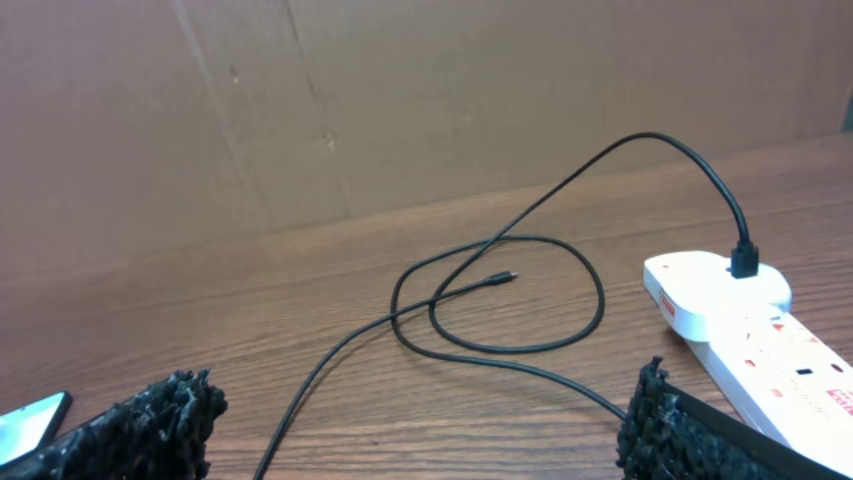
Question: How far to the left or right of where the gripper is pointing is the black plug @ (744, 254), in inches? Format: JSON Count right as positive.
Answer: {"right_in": 7.9}

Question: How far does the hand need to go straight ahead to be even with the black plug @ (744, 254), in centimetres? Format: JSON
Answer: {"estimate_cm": 16.9}

